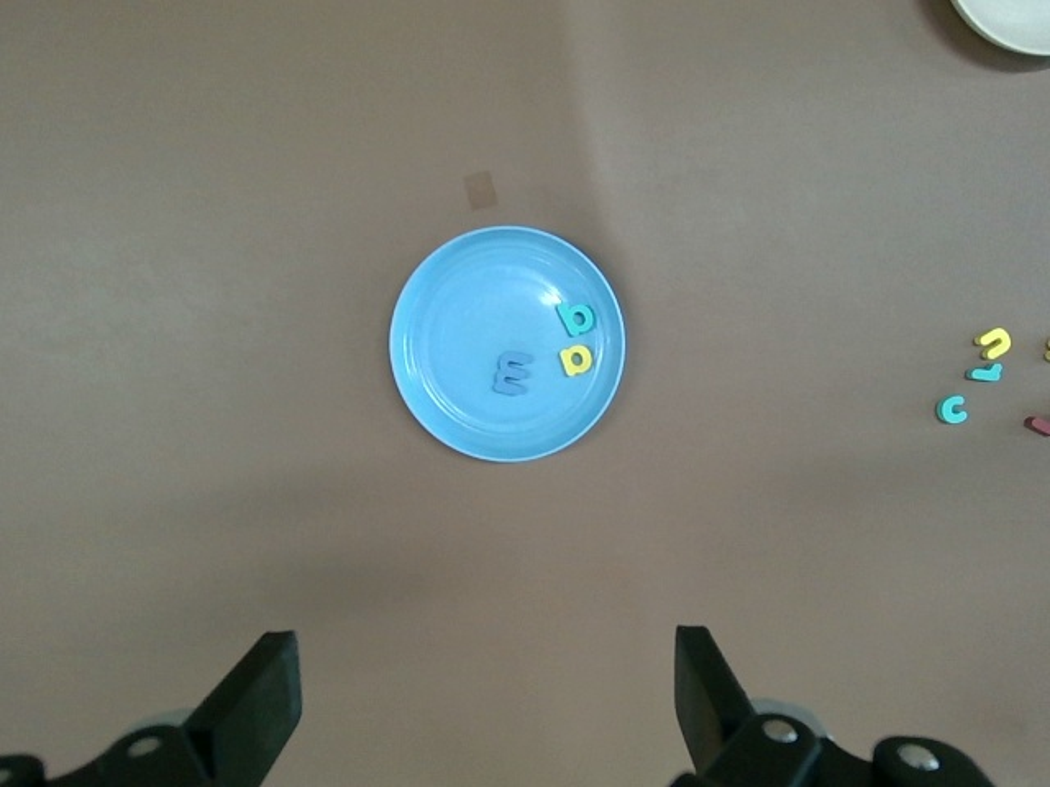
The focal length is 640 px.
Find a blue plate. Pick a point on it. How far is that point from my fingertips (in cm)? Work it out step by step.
Where the fingertips would meet: pixel (490, 641), depth ≈ 16.4 cm
Blue plate: pixel (509, 340), depth ≈ 55.3 cm
Ahead = object depth - fingertip depth = 55.3 - 16.4 = 38.9 cm
Right of the fingertips ≈ -0.8 cm
Down from the fingertips ≈ -11.5 cm
Total distance = √(ahead² + right² + down²) = √(38.9² + (-0.8)² + (-11.5)²) = 40.6 cm
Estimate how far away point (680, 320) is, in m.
0.559
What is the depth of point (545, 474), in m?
0.572
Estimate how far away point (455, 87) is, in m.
0.532
